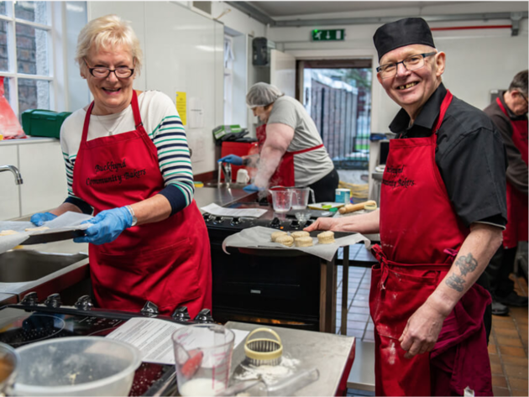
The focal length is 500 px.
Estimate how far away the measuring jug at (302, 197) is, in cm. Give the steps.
Endpoints: (302, 187), (302, 210)
Physical size ≈ 13.6 cm
Size in pixels = 210 − 187 = 23 px
Distance = focal length × physical size / size in pixels = 500 × 13.6 / 23 = 295.7 cm
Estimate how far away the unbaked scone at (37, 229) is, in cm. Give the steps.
Endpoints: (25, 230), (48, 227)
Physical size ≈ 7.4 cm
Size in pixels = √((48 − 25)² + (230 − 227)²) = 23 px
Distance = focal length × physical size / size in pixels = 500 × 7.4 / 23 = 160.9 cm
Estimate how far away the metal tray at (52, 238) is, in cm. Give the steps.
Endpoints: (25, 240), (84, 233)
Physical size ≈ 17.5 cm
Size in pixels = √((84 − 25)² + (240 − 233)²) = 59 px
Distance = focal length × physical size / size in pixels = 500 × 17.5 / 59 = 148.3 cm
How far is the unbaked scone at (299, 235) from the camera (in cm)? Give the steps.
Endpoints: (291, 236), (309, 232)
Physical size ≈ 8.0 cm
Size in pixels = √((309 − 291)² + (236 − 232)²) = 18 px
Distance = focal length × physical size / size in pixels = 500 × 8.0 / 18 = 222.2 cm
